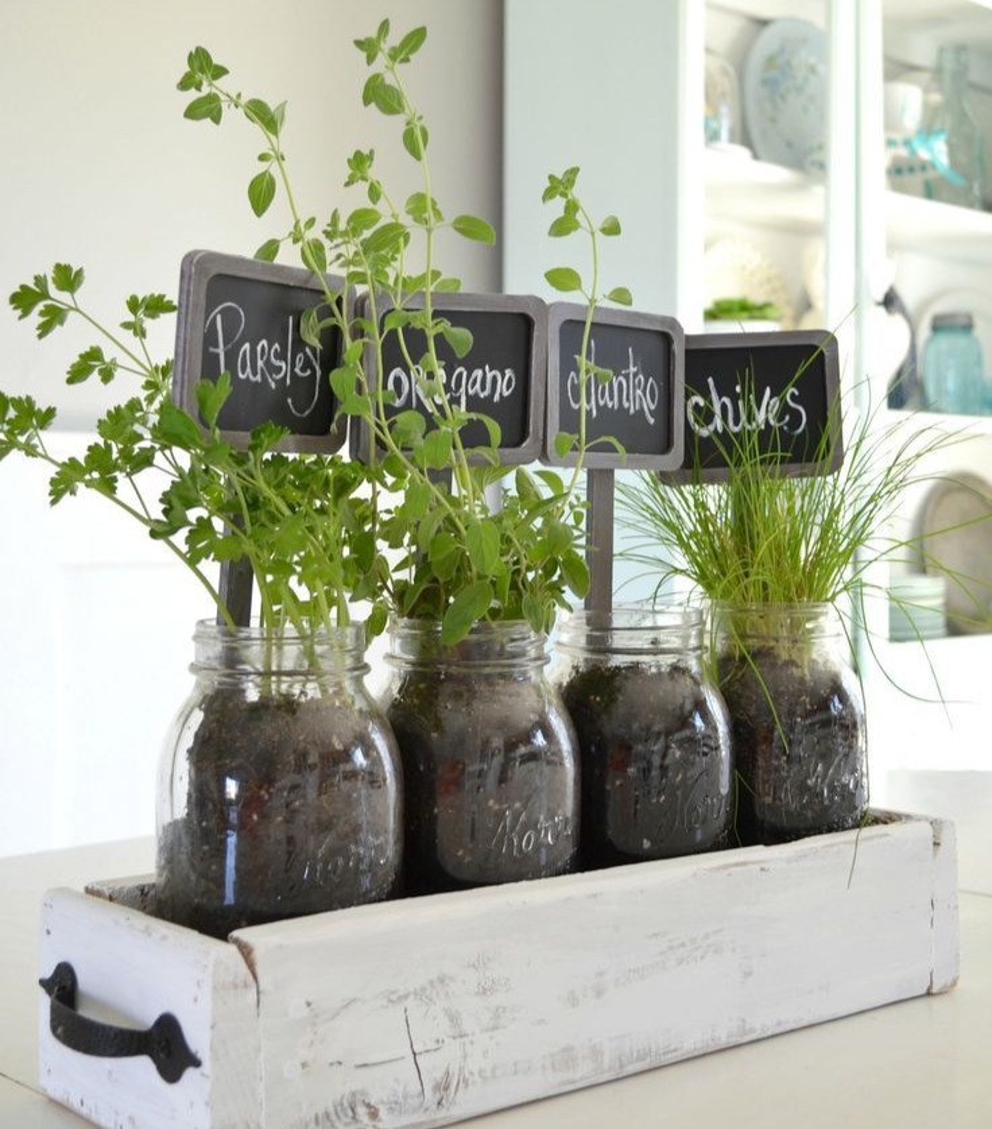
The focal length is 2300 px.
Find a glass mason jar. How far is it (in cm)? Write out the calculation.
Location: (276, 784)
Endpoints: (255, 924), (298, 638)
Span in the image = √((298 − 255)² + (924 − 638)²) = 289 px
Physical span ≈ 12.4 cm
Depth = focal length × physical span ÷ span in the image = 2300 × 12.4 ÷ 289 = 98.7 cm
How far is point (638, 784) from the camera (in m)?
1.09
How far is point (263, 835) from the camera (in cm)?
97.7
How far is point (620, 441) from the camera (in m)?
1.24
